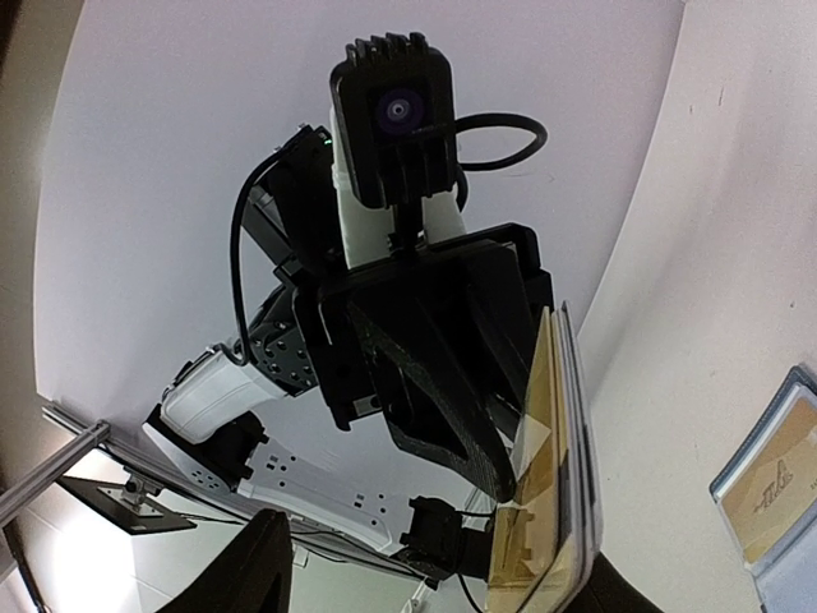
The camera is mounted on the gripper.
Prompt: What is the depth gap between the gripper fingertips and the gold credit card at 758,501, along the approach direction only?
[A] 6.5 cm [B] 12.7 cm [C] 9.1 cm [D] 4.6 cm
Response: [D]

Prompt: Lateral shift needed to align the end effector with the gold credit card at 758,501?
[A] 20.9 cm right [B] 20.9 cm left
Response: [A]

